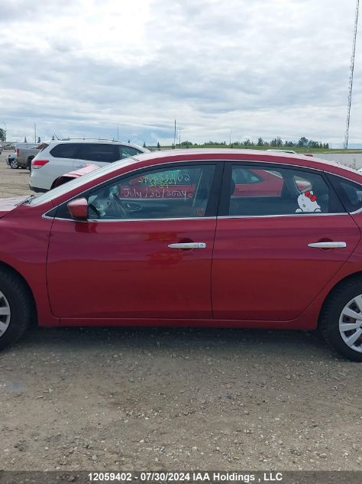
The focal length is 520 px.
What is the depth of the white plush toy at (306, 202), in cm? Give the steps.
Edges: (295, 210), (321, 210)
Physical size ≈ 21.0 cm
Size in pixels = 321 − 295 = 26 px
Depth = focal length × physical size ÷ size in pixels = 520 × 21.0 ÷ 26 = 420.0 cm
